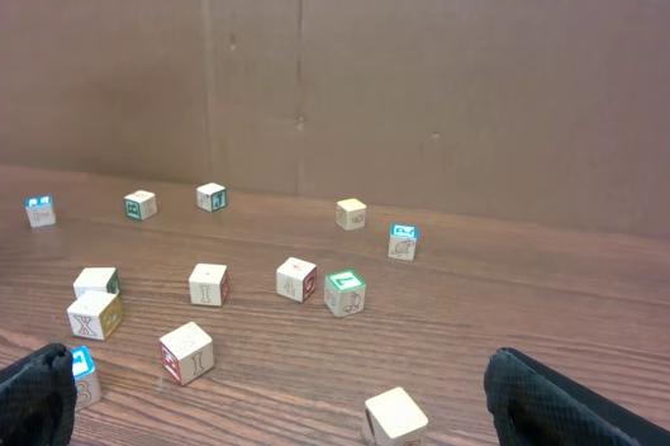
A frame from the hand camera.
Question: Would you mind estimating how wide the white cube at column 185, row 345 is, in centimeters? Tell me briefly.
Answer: Something like 4.0 cm.

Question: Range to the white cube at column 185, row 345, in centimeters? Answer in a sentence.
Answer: The depth is 31.4 cm.

